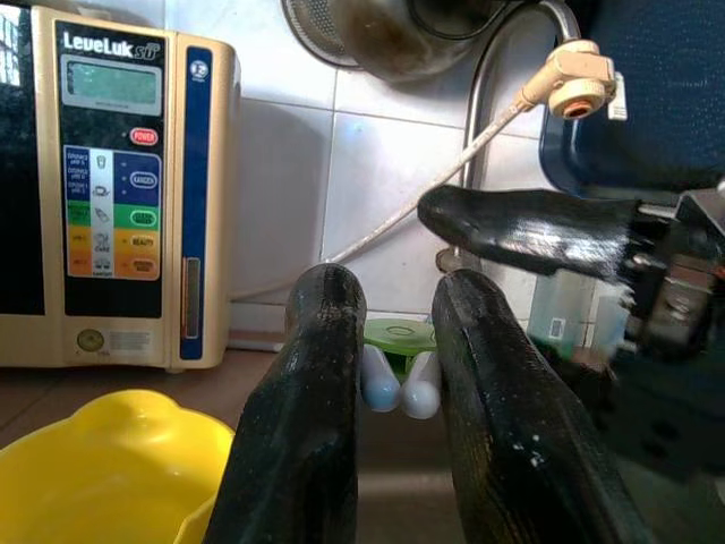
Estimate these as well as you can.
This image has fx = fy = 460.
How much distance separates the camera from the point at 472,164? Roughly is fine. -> 543 millimeters
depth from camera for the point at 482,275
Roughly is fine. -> 98 millimeters
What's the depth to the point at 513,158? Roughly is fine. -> 578 millimeters
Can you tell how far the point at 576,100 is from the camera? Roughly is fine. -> 370 millimeters
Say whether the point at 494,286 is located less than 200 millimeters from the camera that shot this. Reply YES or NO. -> YES
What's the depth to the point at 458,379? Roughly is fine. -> 74 millimeters
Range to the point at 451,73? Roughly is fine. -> 542 millimeters
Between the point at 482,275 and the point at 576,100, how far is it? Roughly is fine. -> 338 millimeters
